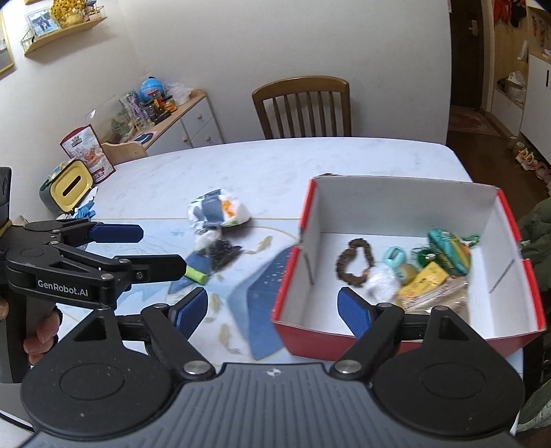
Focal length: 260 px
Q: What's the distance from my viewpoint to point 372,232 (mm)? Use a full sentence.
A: From the lens, point 372,232 is about 379 millimeters away.
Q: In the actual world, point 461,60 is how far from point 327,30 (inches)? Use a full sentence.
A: The vector from point 461,60 to point 327,30 has a length of 82.9 inches.
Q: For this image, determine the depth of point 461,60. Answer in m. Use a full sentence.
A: The camera sees point 461,60 at a depth of 1.691 meters.
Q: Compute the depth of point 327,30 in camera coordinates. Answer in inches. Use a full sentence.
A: From the viewpoint of this photo, point 327,30 is 34.7 inches away.
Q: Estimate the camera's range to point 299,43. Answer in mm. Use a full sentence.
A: Looking through the camera, point 299,43 is about 959 millimeters away.
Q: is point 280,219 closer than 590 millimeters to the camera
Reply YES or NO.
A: YES
